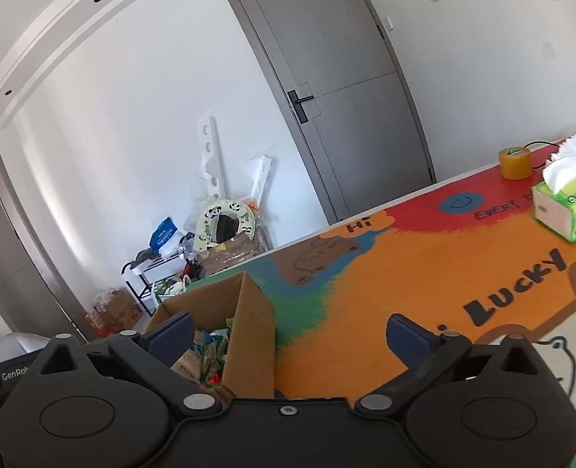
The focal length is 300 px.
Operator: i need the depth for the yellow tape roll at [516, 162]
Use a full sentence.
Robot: The range from the camera to the yellow tape roll at [516, 162] is 47.5 centimeters.
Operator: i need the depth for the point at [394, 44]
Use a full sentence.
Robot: The range from the camera to the point at [394, 44] is 157.9 centimeters.
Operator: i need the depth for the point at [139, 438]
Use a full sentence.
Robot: The range from the camera to the point at [139, 438] is 4.0 centimeters.
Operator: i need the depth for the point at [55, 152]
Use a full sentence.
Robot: The range from the camera to the point at [55, 152] is 189.8 centimeters.
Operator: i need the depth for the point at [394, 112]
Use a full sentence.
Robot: The range from the camera to the point at [394, 112] is 183.0 centimeters.
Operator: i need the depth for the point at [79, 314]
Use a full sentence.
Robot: The range from the camera to the point at [79, 314] is 228.3 centimeters.
